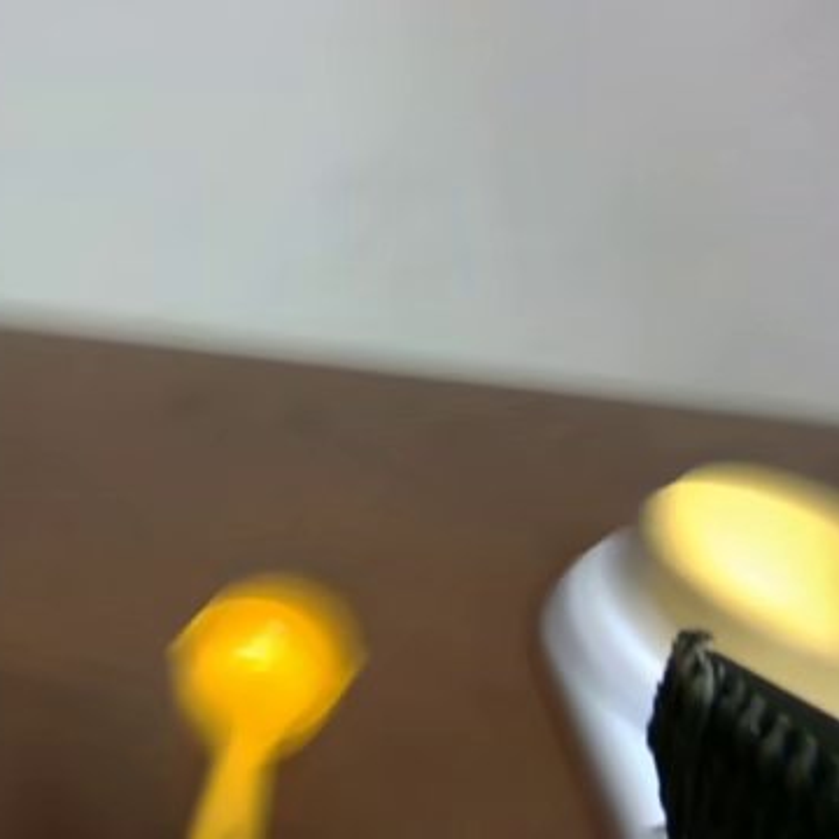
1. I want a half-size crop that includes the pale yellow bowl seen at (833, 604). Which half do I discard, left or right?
Left.
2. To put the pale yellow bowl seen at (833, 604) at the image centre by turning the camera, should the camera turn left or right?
Right.
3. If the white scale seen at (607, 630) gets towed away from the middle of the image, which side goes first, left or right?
Right.
